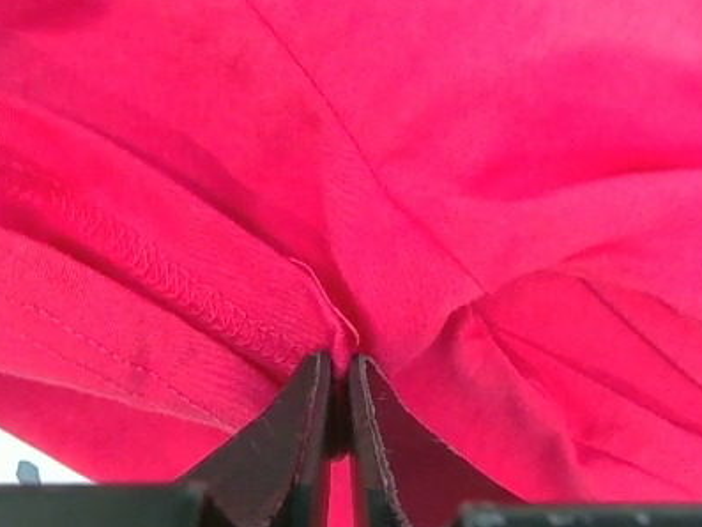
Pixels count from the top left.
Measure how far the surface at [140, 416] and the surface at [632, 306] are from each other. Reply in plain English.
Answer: The direct distance between the surface at [140, 416] and the surface at [632, 306] works out to 13 cm.
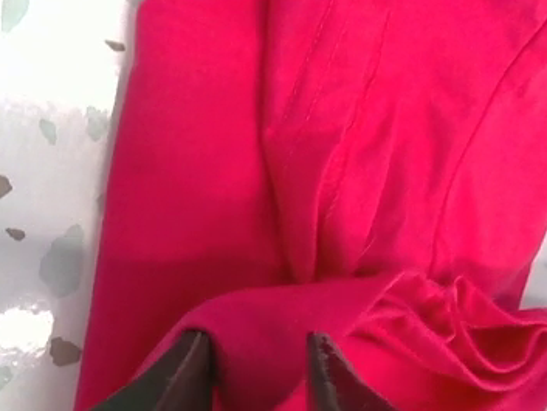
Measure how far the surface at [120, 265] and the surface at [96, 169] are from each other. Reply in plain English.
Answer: The direct distance between the surface at [120, 265] and the surface at [96, 169] works out to 3 cm.
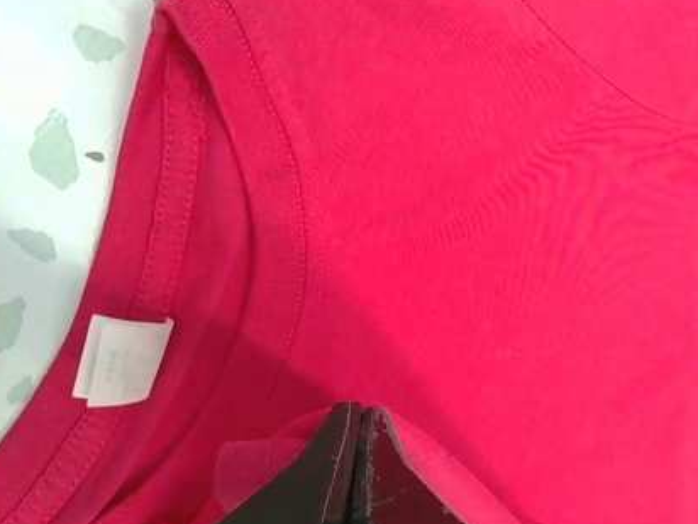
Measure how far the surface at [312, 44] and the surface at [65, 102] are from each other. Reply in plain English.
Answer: The direct distance between the surface at [312, 44] and the surface at [65, 102] works out to 8 cm.
